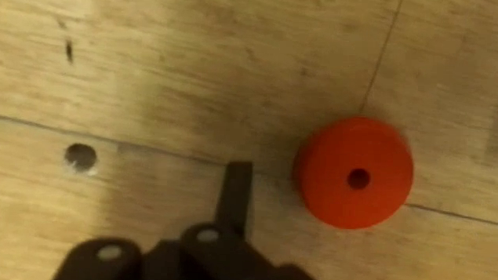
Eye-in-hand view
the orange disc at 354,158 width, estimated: 3.2 cm
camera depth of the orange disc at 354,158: 15.5 cm
